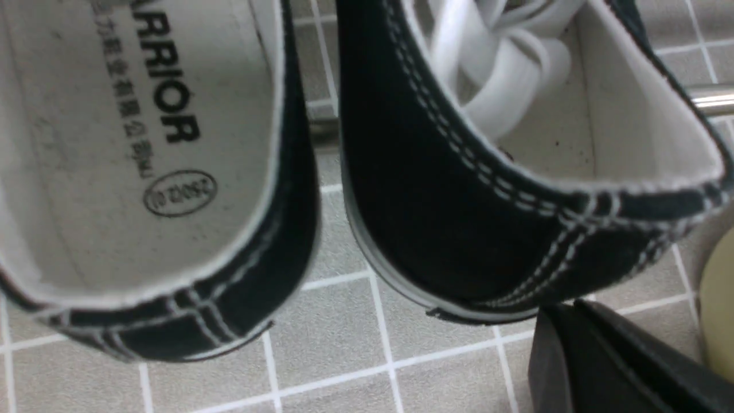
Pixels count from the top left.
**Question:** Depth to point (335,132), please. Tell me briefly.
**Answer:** Depth: 21.9 cm.

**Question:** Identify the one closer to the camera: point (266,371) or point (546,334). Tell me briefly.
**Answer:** Point (546,334) is nearer.

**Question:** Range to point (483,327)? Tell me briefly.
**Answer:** It's 22.3 cm away.

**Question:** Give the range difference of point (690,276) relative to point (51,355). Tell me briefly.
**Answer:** Just about 4.4 cm.

